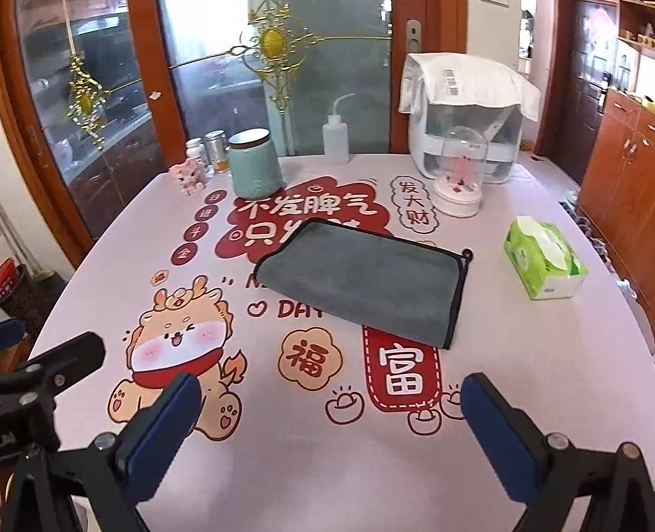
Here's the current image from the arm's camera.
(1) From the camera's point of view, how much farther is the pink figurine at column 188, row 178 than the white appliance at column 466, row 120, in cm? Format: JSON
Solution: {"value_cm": 12.1}
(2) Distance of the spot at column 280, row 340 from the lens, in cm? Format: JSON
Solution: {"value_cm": 40.2}
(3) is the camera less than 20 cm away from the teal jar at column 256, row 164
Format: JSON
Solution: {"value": false}
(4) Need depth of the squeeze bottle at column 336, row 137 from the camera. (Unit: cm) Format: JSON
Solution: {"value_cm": 72.0}
